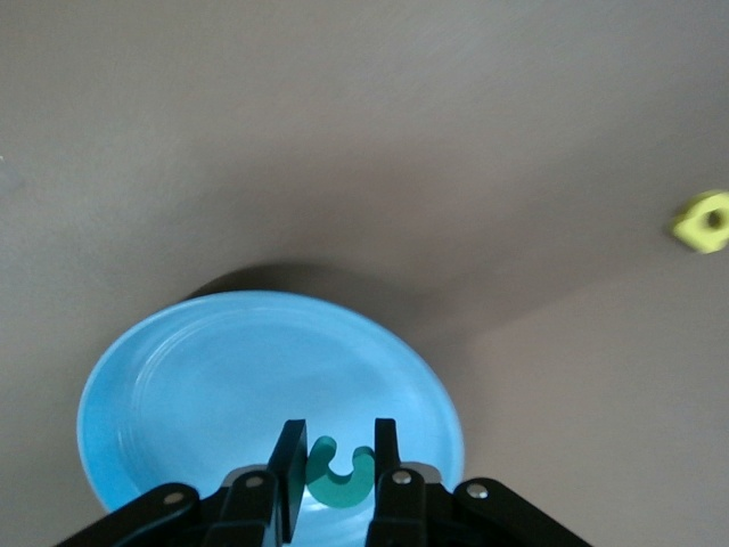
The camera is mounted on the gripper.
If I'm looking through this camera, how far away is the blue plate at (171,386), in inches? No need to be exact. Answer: The blue plate at (171,386) sits about 9 inches away.
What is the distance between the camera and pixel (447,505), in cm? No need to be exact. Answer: Pixel (447,505) sits about 11 centimeters away.
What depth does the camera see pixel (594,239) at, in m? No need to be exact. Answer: About 0.21 meters from the camera.
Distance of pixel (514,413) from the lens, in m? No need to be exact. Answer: Depth: 0.25 meters.
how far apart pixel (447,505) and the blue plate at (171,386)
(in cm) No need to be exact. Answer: My estimate is 17 centimeters.
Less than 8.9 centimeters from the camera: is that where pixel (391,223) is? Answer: No.
